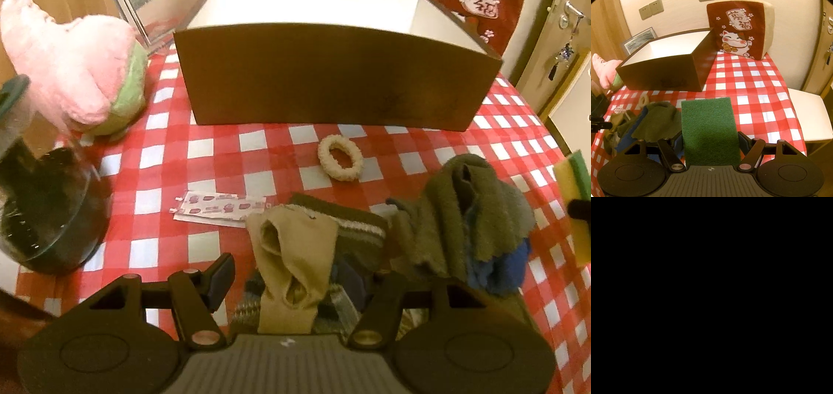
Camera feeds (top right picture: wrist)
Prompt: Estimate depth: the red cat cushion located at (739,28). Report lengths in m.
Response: 0.346m

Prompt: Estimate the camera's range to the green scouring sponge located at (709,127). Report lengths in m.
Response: 0.124m

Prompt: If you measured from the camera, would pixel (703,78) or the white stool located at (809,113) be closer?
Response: pixel (703,78)

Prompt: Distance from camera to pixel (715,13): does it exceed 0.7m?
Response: no

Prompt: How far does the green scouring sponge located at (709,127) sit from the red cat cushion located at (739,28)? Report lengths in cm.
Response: 37.2cm

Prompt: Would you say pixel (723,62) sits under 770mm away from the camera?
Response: yes

